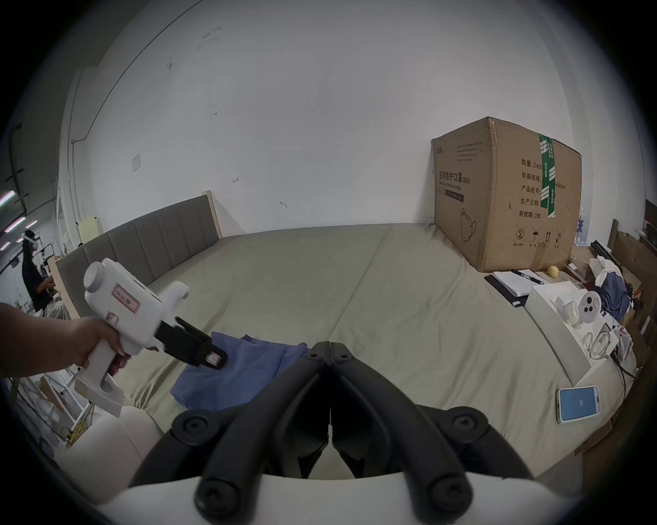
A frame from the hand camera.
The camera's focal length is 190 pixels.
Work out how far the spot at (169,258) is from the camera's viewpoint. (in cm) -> 89.8cm
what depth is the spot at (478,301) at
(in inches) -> 15.8in
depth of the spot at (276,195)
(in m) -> 1.179m
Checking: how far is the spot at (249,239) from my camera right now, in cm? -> 115.3cm
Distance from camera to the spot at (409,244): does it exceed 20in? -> yes
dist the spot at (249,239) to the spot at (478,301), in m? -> 1.183m
